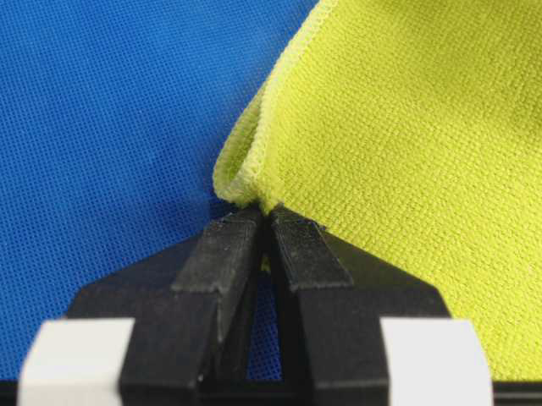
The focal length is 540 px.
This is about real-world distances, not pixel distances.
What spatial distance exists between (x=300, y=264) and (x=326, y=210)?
5.8 centimetres

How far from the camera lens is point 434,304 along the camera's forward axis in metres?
0.082

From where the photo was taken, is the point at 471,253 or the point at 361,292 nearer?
the point at 361,292

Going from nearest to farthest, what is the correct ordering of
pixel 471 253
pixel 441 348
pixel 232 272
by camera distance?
pixel 441 348 < pixel 232 272 < pixel 471 253

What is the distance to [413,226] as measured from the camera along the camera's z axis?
0.158m

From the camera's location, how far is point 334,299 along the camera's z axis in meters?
0.087

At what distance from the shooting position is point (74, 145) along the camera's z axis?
0.168 metres

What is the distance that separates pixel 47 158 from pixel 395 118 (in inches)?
4.31

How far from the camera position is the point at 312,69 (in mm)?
176

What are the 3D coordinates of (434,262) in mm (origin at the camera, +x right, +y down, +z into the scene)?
(50, 18, 154)

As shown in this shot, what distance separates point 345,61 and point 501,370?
105mm

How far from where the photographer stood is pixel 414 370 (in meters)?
0.070

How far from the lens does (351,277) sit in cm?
9.6

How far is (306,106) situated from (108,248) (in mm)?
75

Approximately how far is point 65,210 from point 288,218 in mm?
68

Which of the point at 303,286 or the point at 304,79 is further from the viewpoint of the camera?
the point at 304,79

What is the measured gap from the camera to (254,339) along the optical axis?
15.1cm

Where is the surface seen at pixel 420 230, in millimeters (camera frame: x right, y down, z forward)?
(47, 9, 158)

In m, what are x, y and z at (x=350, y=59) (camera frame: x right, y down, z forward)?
(0.029, -0.046, 0.178)

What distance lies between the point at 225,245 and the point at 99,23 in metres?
0.107

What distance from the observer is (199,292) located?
89mm

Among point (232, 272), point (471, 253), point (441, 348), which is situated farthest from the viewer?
point (471, 253)
